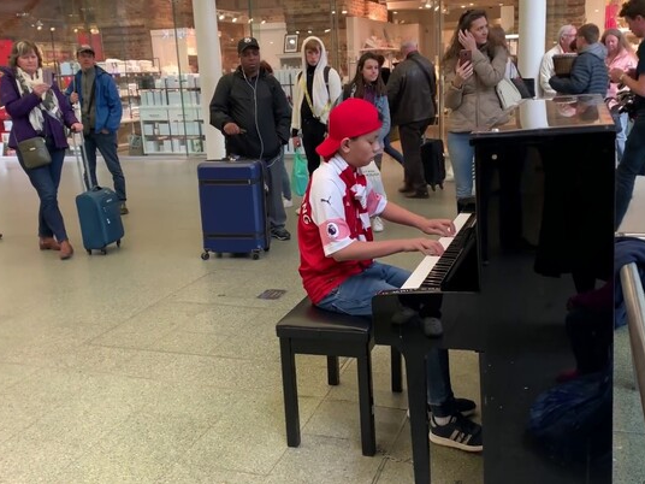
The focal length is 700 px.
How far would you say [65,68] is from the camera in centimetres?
1358

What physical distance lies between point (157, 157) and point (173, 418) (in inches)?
411

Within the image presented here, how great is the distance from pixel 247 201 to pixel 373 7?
8495mm

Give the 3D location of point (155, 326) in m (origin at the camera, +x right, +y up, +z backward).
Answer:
(-0.96, -0.49, -4.07)

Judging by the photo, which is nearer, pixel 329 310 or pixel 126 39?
pixel 329 310

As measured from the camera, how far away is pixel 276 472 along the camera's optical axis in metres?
2.54

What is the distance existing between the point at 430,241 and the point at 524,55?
271 inches

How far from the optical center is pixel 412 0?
11.9 meters

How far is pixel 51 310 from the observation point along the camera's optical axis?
4.49 meters

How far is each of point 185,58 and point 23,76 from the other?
783cm

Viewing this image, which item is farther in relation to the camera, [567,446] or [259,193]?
[259,193]

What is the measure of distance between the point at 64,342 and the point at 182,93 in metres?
9.71

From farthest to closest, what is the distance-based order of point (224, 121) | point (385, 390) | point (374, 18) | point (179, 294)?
point (374, 18) → point (224, 121) → point (179, 294) → point (385, 390)

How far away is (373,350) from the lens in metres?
3.53

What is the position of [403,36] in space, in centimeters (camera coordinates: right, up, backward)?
(141, 355, -1207)

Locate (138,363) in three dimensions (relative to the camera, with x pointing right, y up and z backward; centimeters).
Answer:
(-93, -61, -356)

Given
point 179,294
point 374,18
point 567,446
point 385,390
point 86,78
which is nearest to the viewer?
point 567,446

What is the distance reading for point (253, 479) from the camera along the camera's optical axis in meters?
2.50

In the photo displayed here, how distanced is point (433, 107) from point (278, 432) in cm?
531

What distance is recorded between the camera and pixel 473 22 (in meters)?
4.44

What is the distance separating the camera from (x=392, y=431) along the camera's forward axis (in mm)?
2768

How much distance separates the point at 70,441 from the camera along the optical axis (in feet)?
9.31

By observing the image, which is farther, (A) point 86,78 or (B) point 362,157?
(A) point 86,78
